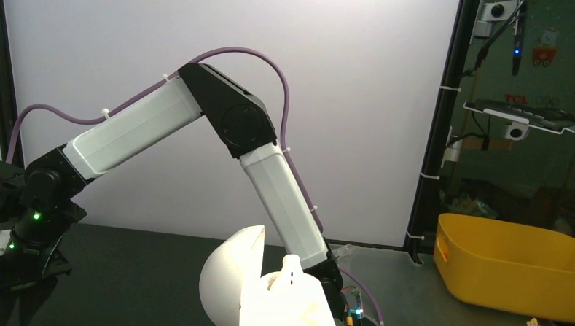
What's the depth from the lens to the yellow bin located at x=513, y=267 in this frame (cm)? 57.3
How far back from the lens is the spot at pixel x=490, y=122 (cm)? 73.7
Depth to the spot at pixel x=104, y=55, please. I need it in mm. 723
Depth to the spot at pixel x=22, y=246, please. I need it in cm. 40.5
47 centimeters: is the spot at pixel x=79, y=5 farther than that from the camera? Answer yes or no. Yes.
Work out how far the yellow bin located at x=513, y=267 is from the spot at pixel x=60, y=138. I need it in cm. 102.4
